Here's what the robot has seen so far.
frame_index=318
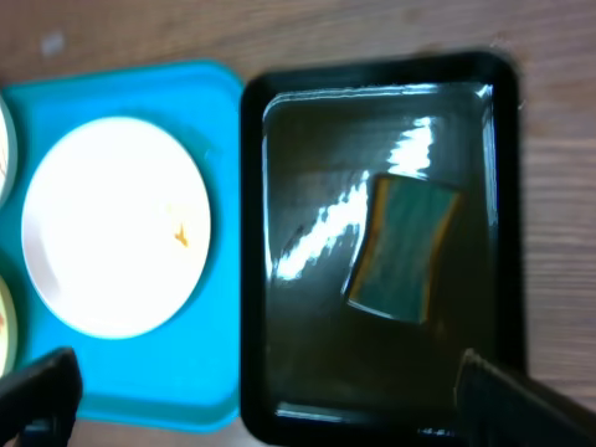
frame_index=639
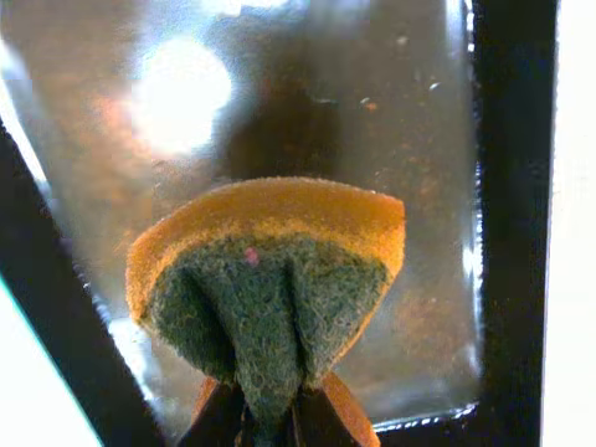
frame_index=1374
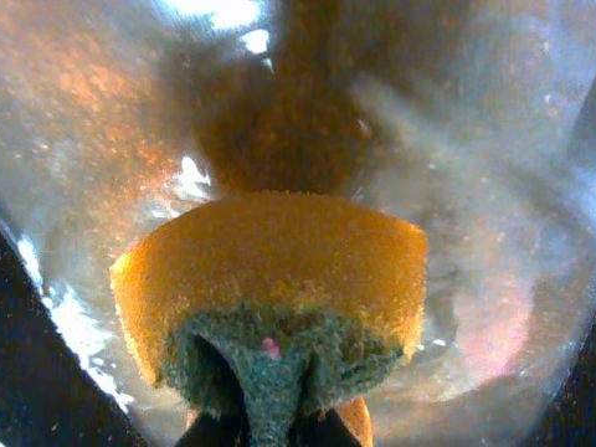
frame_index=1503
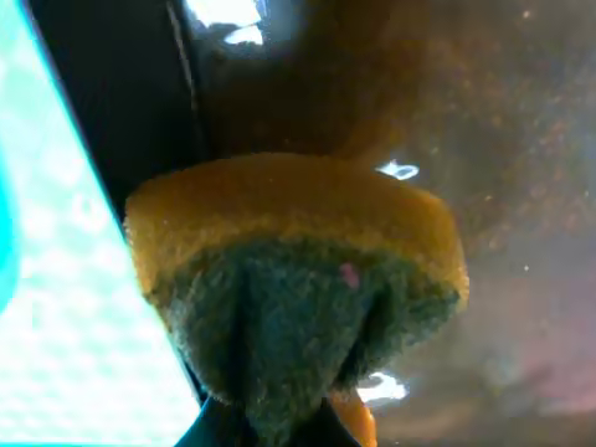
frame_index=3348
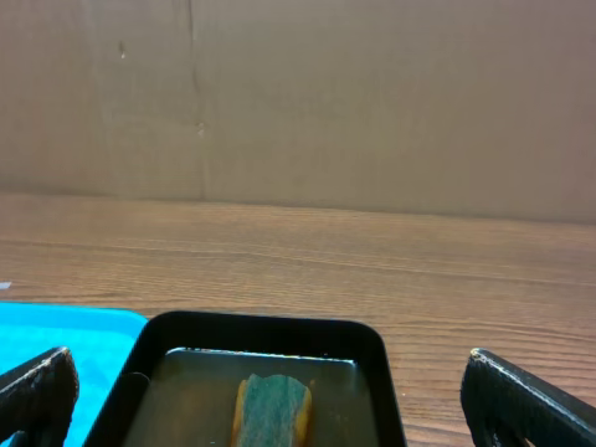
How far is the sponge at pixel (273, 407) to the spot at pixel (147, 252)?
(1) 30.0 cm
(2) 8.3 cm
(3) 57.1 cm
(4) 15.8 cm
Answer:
(1) 30.0 cm
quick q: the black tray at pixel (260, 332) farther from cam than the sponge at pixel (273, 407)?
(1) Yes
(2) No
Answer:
(1) Yes
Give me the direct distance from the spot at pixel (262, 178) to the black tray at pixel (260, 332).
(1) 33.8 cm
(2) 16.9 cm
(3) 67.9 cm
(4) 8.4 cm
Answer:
(1) 33.8 cm
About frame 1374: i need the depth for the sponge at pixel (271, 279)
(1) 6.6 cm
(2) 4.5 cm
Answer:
(1) 6.6 cm
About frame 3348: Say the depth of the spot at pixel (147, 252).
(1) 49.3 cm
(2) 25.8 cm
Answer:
(1) 49.3 cm
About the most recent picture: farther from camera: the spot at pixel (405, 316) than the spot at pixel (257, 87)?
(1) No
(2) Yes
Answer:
(1) No
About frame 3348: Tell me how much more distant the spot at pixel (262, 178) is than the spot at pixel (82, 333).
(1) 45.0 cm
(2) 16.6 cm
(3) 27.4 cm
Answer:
(3) 27.4 cm
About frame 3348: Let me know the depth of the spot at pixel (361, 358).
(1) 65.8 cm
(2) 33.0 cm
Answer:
(2) 33.0 cm
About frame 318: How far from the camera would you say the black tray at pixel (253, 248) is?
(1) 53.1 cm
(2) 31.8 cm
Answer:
(2) 31.8 cm
